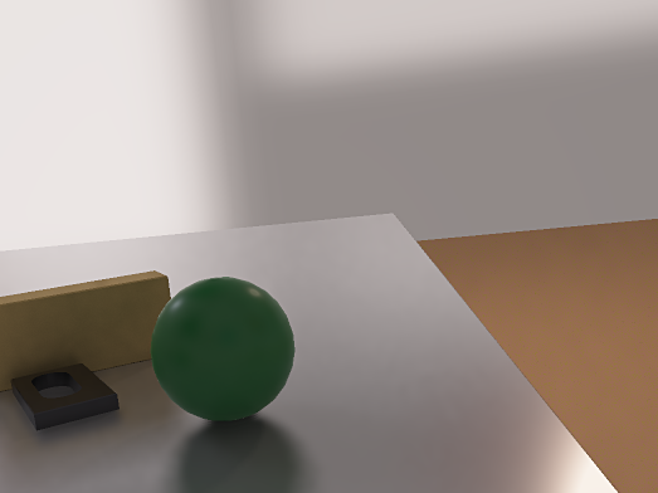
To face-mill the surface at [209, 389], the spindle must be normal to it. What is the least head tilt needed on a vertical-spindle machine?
76 deg
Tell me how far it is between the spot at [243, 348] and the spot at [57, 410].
0.111m
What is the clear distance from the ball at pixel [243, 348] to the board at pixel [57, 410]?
0.036m
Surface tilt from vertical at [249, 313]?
39 deg
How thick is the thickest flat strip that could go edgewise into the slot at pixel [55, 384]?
0.021m
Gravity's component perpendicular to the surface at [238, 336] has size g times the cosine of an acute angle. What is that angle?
66 deg
